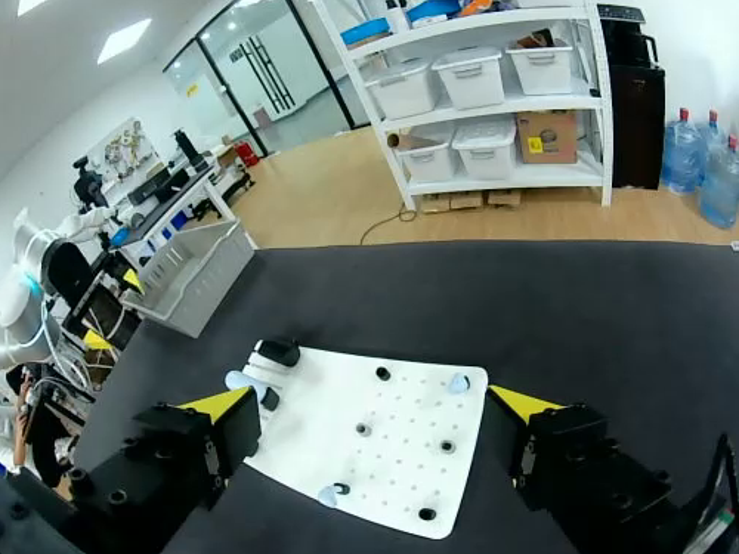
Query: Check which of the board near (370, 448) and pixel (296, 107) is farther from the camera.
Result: pixel (296, 107)
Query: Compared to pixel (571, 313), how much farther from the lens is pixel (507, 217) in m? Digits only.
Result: 1.220
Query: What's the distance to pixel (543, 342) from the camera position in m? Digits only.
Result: 0.259
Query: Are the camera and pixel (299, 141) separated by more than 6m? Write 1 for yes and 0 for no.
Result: 0
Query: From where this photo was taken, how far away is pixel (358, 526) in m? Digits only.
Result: 0.206
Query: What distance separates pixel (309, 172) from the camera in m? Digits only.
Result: 3.006
